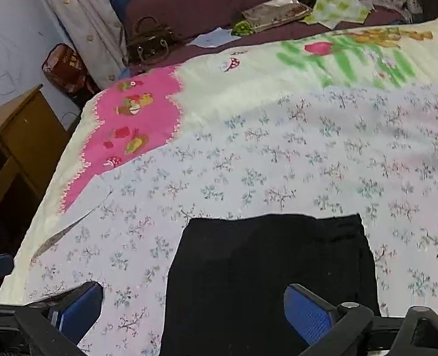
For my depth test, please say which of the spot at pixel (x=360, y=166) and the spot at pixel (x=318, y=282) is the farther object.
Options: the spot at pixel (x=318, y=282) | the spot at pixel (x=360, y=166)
the spot at pixel (x=360, y=166)
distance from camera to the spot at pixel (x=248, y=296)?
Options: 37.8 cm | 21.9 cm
37.8 cm
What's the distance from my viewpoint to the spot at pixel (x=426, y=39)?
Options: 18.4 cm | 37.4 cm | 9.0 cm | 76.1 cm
76.1 cm
